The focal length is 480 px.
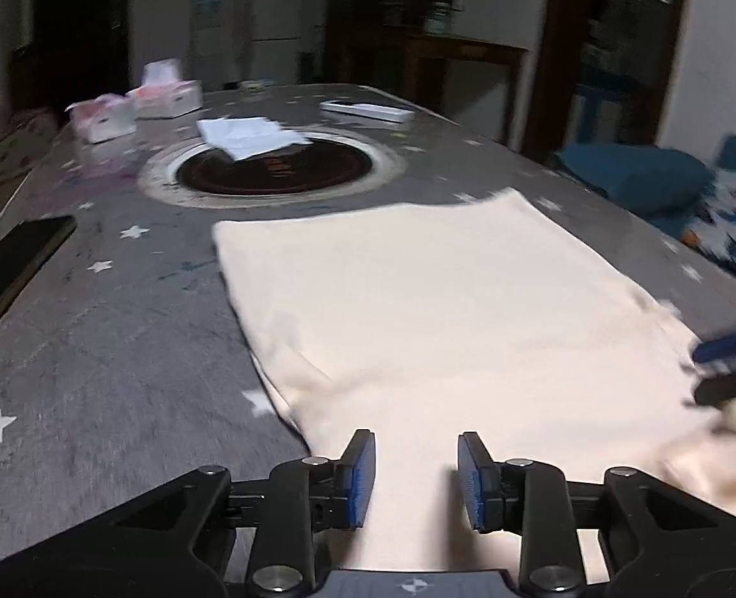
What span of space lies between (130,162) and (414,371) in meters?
0.506

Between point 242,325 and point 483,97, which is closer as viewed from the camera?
point 242,325

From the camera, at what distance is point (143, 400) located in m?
0.219

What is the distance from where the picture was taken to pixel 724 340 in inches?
8.13

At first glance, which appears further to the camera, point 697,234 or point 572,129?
point 572,129

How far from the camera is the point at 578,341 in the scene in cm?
26.5

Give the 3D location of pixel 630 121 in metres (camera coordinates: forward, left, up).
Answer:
(3.012, -1.938, 1.382)

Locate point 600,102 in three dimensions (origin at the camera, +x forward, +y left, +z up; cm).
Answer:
(284.9, -159.2, 141.2)

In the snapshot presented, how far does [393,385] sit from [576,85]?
282.7 cm

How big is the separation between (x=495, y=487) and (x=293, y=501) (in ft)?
0.155

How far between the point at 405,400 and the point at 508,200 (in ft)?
0.926

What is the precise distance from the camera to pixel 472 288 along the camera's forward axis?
0.308 metres

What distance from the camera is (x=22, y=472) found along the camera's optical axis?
6.74 inches

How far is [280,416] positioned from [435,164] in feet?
1.390

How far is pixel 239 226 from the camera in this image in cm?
35.1

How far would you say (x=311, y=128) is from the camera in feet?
2.267

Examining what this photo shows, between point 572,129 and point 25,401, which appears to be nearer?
point 25,401

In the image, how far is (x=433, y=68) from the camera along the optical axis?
9.801ft

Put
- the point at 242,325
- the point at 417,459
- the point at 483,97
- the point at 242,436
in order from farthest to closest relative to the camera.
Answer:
1. the point at 483,97
2. the point at 242,325
3. the point at 242,436
4. the point at 417,459

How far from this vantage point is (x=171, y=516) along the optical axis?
77mm

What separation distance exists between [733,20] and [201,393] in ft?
7.112

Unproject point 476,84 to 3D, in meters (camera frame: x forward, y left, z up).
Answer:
(2.763, -0.662, 1.378)

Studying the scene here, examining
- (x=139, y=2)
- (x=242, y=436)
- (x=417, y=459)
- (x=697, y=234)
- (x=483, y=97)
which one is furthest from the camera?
(x=139, y=2)
